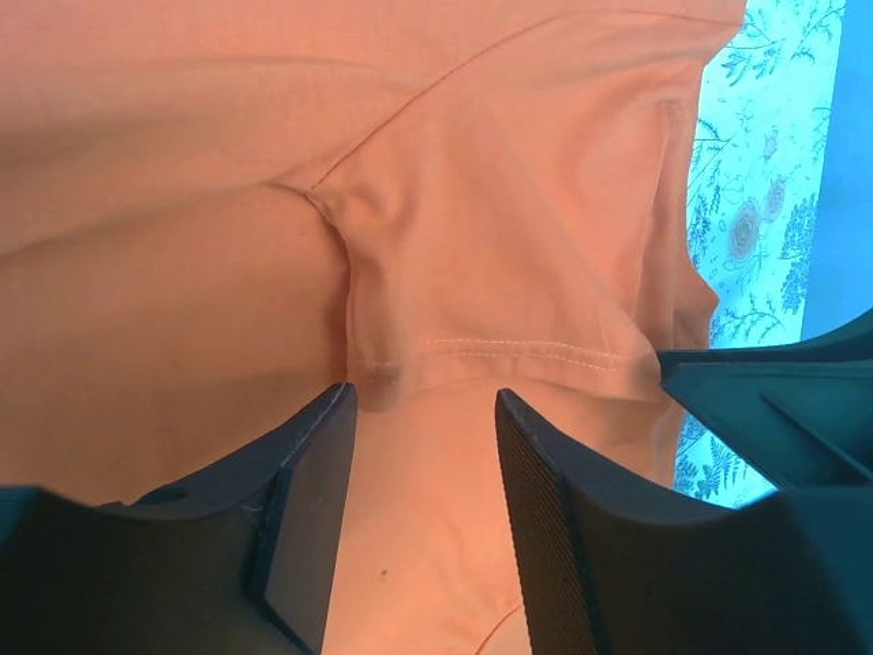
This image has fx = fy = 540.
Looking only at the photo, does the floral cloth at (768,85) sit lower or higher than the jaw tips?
higher
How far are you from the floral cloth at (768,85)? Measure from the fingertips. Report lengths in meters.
0.298
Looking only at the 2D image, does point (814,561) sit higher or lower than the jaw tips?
lower
